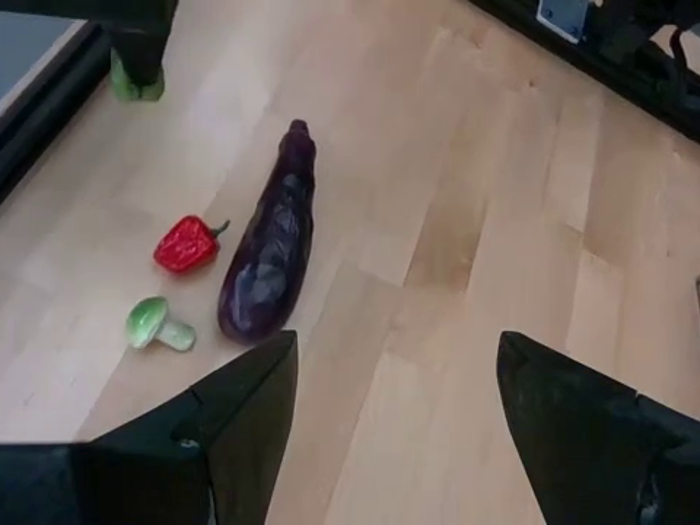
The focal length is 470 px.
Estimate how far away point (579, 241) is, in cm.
40.5
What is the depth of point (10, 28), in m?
0.294
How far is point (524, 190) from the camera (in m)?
0.402
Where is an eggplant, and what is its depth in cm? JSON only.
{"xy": [271, 238], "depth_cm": 27.4}
